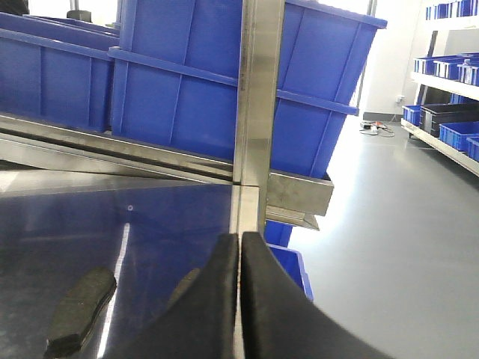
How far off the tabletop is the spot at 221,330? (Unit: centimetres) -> 19.9 centimetres.
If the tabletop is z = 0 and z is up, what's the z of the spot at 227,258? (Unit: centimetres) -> 19.2 centimetres.
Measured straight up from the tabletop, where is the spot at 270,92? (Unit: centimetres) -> 16.8 centimetres.
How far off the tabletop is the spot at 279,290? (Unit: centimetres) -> 19.8 centimetres.
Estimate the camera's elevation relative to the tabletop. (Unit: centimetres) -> 25.1 centimetres.
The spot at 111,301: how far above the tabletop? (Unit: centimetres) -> 0.0 centimetres.
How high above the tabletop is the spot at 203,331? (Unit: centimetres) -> 20.0 centimetres.
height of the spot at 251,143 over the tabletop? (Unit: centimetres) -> 8.0 centimetres.
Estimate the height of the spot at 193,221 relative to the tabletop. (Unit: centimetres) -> 0.0 centimetres.
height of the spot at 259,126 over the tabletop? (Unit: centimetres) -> 11.1 centimetres.
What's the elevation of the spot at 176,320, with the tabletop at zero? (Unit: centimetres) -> 19.8 centimetres.
